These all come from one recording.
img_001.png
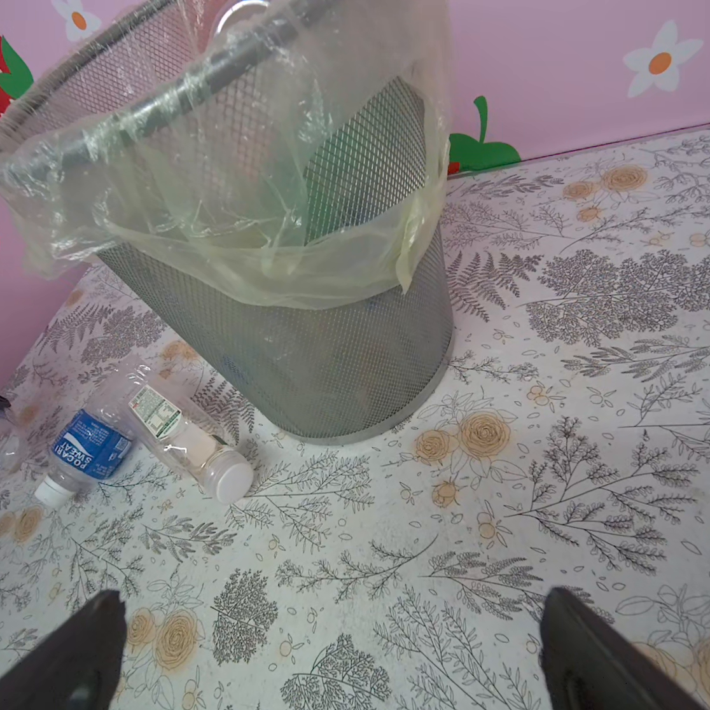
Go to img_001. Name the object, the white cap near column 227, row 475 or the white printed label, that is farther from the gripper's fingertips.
the white printed label
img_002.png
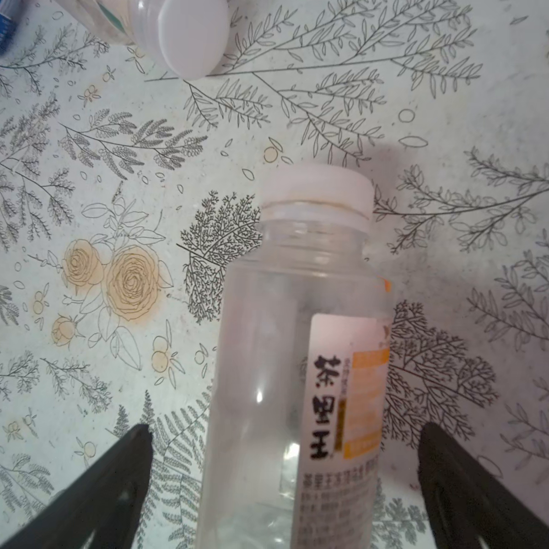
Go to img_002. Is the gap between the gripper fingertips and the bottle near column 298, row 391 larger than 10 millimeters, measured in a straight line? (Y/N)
Y
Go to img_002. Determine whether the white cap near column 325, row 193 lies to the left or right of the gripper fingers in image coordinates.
right
